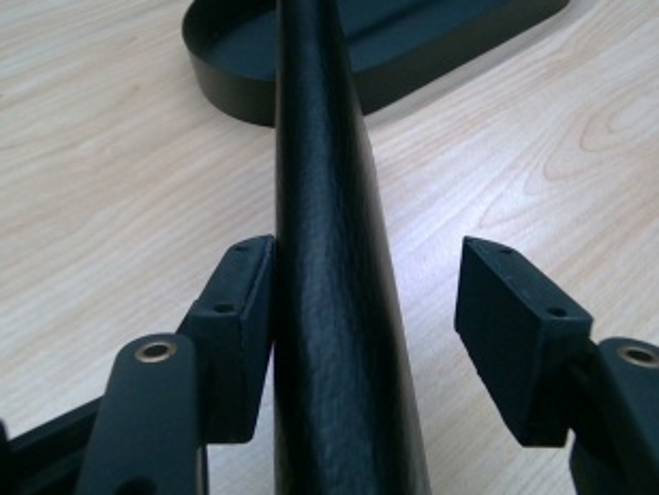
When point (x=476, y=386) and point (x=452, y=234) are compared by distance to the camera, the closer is point (x=476, y=386).
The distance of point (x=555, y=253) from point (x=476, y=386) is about 7.1 cm.
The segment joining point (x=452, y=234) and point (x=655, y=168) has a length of 10.8 cm.
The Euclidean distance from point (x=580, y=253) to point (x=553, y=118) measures 9.1 cm.
